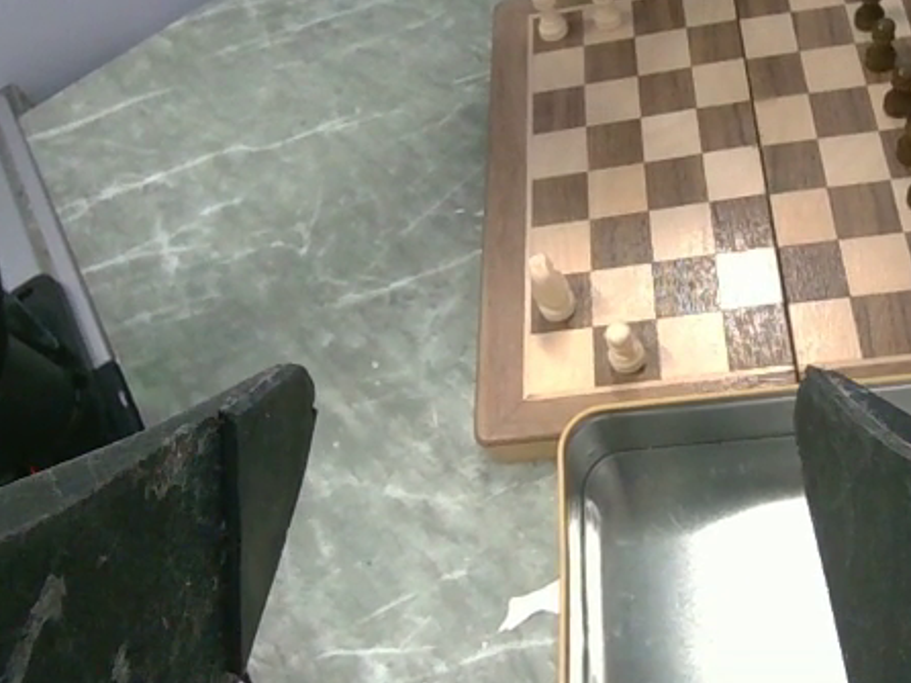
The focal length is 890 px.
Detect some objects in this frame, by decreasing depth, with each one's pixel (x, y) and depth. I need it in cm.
1. dark brown chess piece: [879, 56]; 45.3 cm
2. light wooden chess piece: [554, 299]; 40.8 cm
3. light wooden chess piece: [626, 352]; 38.7 cm

